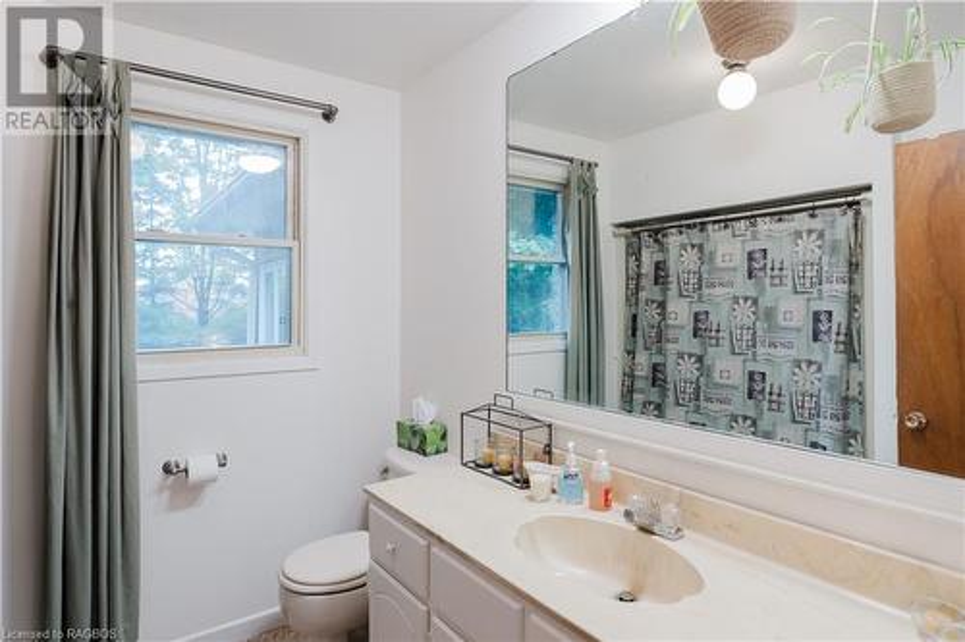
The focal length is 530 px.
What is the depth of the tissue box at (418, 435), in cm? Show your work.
Edge pixels: (396, 438), (447, 438)
Actual size ≈ 21.6 cm
Size in the image = 447 - 396 = 51 px
Distance = focal length × actual size / size in the image = 530 × 21.6 / 51 = 224.5 cm
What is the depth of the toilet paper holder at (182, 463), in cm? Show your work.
Edge pixels: (161, 468), (228, 460)
Actual size ≈ 25.6 cm
Size in the image = √((228 - 161)² + (468 - 460)²) = 67 px
Distance = focal length × actual size / size in the image = 530 × 25.6 / 67 = 202.5 cm
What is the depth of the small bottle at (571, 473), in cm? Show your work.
Edge pixels: (571, 441), (571, 504)
Actual size ≈ 17.7 cm
Size in the image = 504 - 441 = 63 px
Distance = focal length × actual size / size in the image = 530 × 17.7 / 63 = 148.9 cm
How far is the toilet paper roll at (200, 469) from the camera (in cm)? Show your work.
Edge pixels: (186, 468), (219, 468)
Actual size ≈ 12.7 cm
Size in the image = 219 - 186 = 33 px
Distance = focal length × actual size / size in the image = 530 × 12.7 / 33 = 204.0 cm
